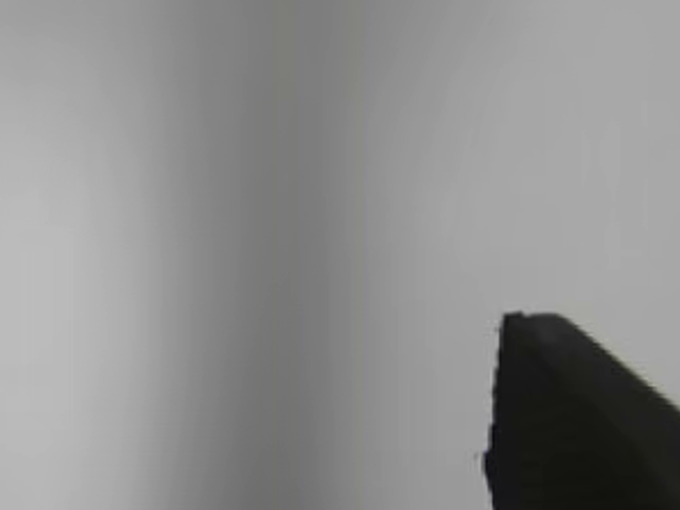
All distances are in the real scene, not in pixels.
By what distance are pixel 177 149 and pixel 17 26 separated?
4.8cm

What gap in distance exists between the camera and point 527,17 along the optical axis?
275 millimetres

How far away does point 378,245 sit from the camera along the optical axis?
287 mm

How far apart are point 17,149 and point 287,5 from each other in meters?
0.07

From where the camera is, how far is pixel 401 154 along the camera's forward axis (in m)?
0.28

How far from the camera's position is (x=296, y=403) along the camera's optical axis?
11.67 inches

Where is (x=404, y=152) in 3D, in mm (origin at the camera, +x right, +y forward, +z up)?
(16, 280, 26)

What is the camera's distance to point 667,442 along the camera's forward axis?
0.10 m

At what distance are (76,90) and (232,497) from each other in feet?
0.38

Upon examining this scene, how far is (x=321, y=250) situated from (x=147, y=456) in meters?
0.07

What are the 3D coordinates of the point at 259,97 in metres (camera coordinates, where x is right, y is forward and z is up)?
(-0.019, 0.270, 0.038)

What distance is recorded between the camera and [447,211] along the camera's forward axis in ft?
0.94

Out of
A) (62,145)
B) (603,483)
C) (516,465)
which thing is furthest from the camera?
(62,145)

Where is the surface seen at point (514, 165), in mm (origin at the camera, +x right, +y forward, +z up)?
(43, 286, 23)

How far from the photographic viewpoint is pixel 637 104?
0.29m

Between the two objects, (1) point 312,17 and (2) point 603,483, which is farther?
(1) point 312,17

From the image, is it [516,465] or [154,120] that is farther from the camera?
[154,120]

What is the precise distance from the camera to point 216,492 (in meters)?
0.30

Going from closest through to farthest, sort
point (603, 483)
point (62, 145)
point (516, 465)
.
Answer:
point (603, 483) < point (516, 465) < point (62, 145)

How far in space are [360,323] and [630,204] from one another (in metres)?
0.07

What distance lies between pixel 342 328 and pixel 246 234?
0.04 metres

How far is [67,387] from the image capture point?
28.5 cm

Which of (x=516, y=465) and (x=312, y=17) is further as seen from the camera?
(x=312, y=17)
